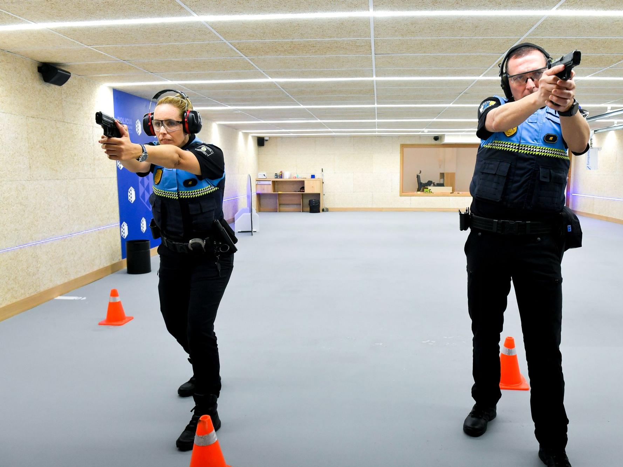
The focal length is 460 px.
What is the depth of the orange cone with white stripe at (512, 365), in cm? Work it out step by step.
Opposite edges: (512, 337), (512, 390)
True span ≈ 31.2 cm
Span in pixels = 390 - 337 = 53 px
Depth = focal length · true span / span in pixels = 460 · 31.2 / 53 = 270.8 cm
